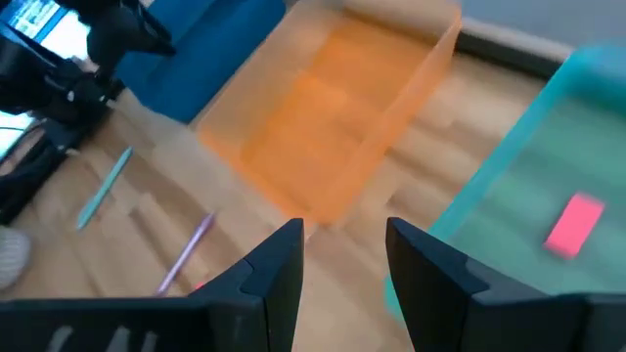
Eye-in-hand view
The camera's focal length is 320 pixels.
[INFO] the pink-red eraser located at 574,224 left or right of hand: right
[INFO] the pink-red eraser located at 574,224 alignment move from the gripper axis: right: 19 centimetres, then down: 7 centimetres
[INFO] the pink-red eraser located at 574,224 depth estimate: 25 centimetres
